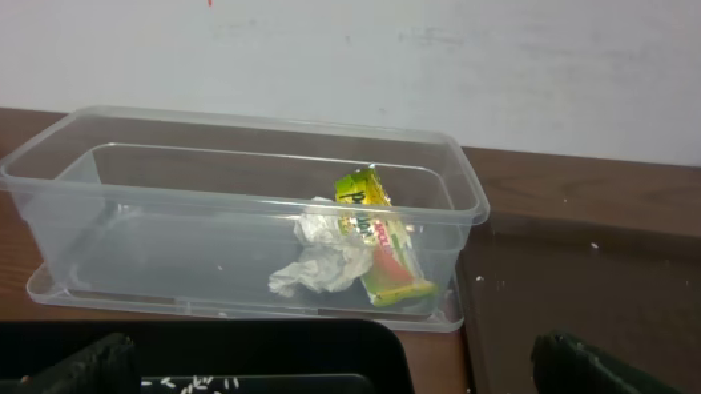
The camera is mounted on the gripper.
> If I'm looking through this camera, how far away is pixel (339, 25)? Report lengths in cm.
54.9
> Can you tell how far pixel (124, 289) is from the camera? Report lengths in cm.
30.9
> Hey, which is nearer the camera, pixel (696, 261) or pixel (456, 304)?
pixel (456, 304)
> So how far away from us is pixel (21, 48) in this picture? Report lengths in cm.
57.4
